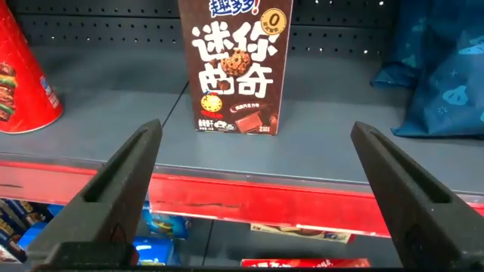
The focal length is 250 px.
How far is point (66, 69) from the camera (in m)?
0.407
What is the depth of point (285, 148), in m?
0.258
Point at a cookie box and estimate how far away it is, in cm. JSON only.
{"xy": [236, 68], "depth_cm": 22.5}
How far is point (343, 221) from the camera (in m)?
0.237
